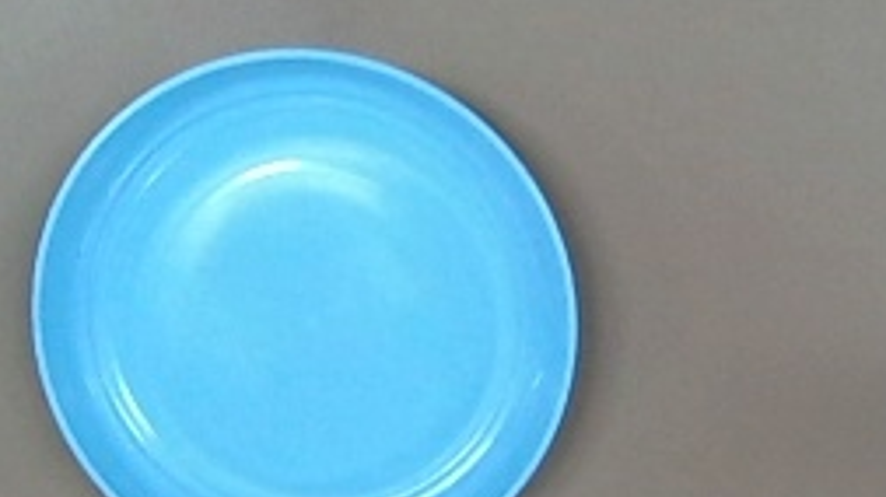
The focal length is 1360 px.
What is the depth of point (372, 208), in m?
0.50
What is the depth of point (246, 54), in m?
0.49
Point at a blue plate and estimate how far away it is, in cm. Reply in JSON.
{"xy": [302, 274], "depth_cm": 50.6}
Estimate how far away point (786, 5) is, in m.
0.49
